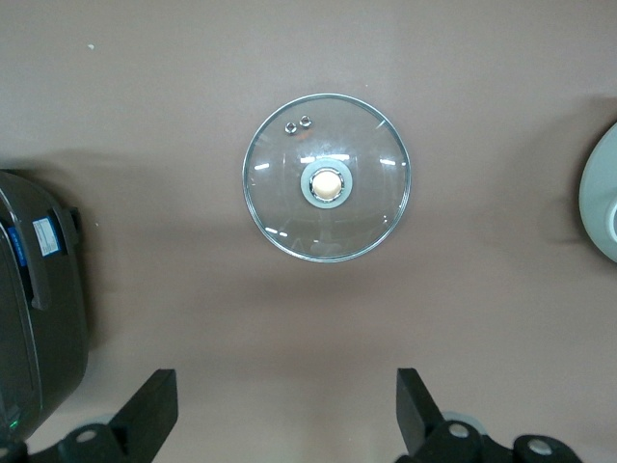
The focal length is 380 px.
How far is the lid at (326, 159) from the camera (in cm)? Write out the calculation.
True size ≈ 24.0 cm
Edges: (326, 94), (326, 261)
Apparent size = 261 − 94 = 167 px
Distance from the camera = focal length × true size / apparent size = 380 × 24.0 / 167 = 54.6 cm
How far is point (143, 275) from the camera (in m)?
0.57
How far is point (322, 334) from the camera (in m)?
0.59
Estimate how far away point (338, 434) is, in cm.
63.1
